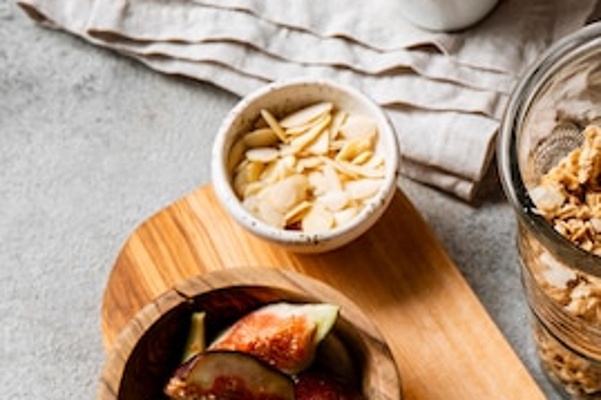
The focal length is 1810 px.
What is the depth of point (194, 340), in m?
0.697
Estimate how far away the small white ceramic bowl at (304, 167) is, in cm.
74.9
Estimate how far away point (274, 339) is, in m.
0.684
